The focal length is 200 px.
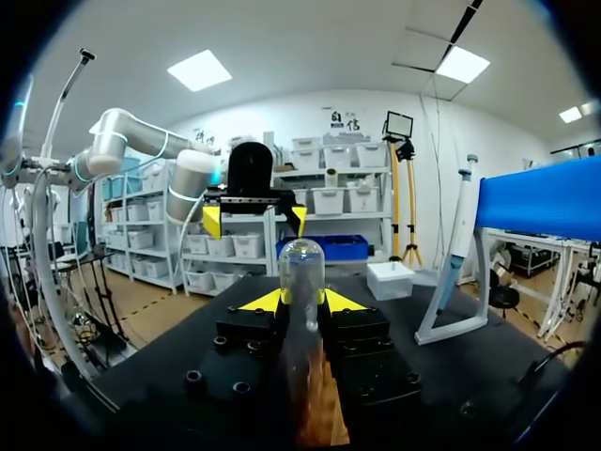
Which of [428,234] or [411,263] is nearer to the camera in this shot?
[411,263]

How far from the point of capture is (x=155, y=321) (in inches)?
52.18

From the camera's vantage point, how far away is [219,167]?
16.06 inches

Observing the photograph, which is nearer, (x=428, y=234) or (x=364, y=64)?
(x=364, y=64)

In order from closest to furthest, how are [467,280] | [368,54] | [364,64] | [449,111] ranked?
[368,54] < [364,64] < [467,280] < [449,111]

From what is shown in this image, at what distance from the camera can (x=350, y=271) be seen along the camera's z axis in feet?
6.981

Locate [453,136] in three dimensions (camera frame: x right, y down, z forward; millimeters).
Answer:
(2109, -1174, 2043)

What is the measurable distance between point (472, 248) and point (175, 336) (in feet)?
10.145

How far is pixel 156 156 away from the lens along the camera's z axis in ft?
1.743

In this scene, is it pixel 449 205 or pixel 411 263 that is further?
pixel 449 205

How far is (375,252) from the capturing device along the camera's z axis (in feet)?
6.005

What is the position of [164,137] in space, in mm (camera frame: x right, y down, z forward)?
(-480, -281, 515)

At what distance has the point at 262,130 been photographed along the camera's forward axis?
2.396m

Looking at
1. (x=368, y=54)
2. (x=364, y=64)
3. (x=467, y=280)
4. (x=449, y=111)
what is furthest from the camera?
(x=449, y=111)

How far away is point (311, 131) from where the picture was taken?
231.0 cm

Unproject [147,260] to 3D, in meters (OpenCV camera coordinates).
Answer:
(-2.412, 0.635, 2.305)

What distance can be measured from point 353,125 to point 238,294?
92.52 inches

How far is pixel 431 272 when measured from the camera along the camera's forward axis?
494mm

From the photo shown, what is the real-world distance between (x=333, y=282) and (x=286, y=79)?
2.422m

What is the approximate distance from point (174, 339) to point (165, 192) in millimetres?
2338

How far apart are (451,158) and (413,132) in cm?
65.3

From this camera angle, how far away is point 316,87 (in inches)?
87.38

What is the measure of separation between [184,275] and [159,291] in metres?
0.595
